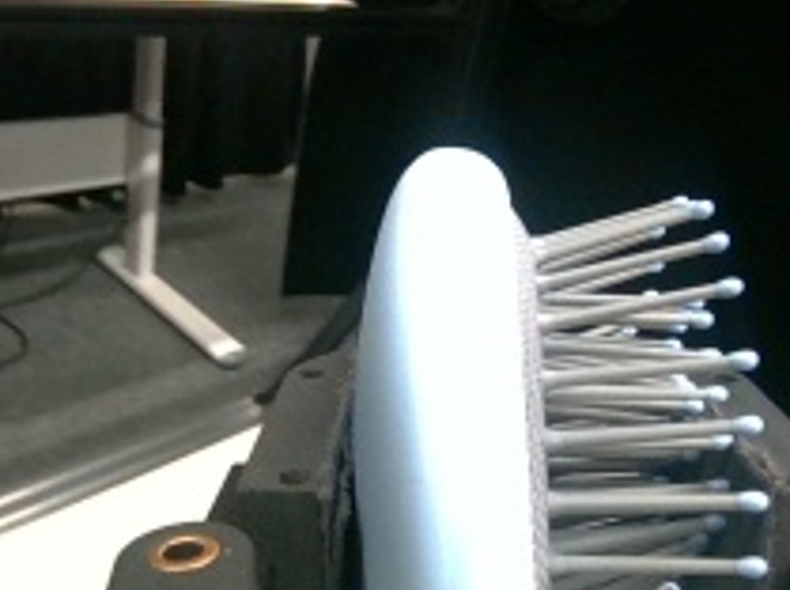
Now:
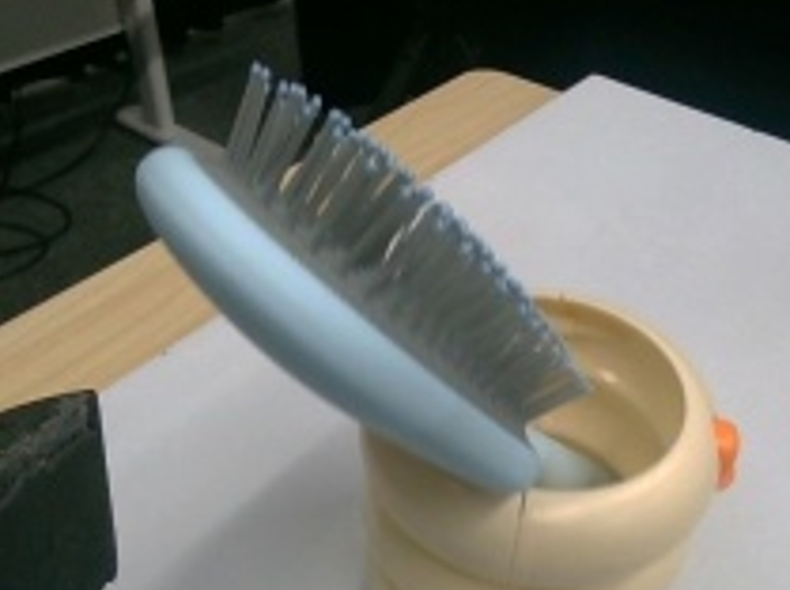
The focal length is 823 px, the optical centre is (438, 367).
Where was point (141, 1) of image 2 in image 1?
[150, 161]
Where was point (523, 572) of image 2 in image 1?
out of view
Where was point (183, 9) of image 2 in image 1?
[187, 167]
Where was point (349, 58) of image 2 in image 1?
[332, 252]
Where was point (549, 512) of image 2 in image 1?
out of view
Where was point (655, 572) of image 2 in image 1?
out of view
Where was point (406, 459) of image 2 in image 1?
out of view
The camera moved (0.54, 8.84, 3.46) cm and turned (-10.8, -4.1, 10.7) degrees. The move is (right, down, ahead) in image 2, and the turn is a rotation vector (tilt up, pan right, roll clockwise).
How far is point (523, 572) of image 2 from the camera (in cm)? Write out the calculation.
In image 1: out of view, so can't triangulate
Estimated depth ≈ 21.1 cm
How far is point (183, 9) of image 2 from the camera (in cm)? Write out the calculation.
In image 1: (187, 167)
Lens distortion: small
Without the rotation = (187, 167) rotated by (10.8, 4.1, -10.7) degrees = (188, 48)
Parallax in y = 48 - 9 = 39 px
Pixels from centre = 48 - 367 = -319 px
Depth = (focal length * move down - pixels from centre * move ahead) / parallax = (823 * 8.84 - (-319) * 3.46) / 39 = (7275.32 - (-1103.74)) / 39 = 8379.06 / 39 = 214.8 cm
